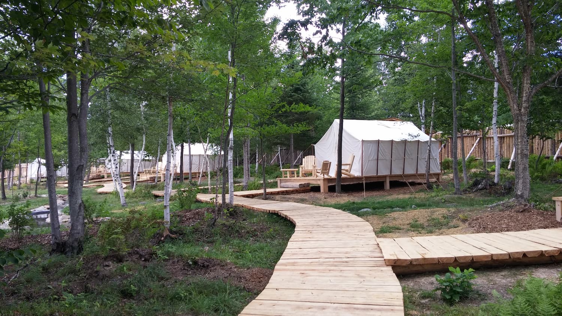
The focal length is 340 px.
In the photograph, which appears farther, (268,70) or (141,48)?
(268,70)

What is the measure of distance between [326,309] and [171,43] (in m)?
3.95

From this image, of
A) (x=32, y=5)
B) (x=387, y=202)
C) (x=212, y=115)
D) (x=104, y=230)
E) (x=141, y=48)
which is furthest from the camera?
(x=387, y=202)

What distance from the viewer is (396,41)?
941 centimetres

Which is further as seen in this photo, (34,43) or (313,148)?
(313,148)

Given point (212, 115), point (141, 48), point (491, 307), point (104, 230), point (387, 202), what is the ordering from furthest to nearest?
1. point (387, 202)
2. point (212, 115)
3. point (104, 230)
4. point (141, 48)
5. point (491, 307)

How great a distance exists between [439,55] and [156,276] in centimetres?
1102

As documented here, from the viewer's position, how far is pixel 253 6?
666 centimetres

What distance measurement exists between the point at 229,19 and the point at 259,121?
4.57m

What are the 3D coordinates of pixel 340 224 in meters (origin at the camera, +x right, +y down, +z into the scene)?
(1.09, 1.22, 6.19)

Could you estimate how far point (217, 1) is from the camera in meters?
4.82

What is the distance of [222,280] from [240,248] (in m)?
1.71

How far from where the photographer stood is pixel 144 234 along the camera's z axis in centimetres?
534

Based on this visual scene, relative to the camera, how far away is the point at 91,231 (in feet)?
21.5

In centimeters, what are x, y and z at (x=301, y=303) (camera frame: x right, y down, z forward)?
(16, 118, 277)

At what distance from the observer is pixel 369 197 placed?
1256 centimetres

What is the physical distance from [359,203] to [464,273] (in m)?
7.38

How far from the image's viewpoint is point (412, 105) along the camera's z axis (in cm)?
1541

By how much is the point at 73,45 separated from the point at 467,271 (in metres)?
4.24

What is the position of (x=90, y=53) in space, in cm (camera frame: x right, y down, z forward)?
(-199, -109, 356)

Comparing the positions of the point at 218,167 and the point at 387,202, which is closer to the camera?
the point at 218,167

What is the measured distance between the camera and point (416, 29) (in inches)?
424

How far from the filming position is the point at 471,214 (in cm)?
692
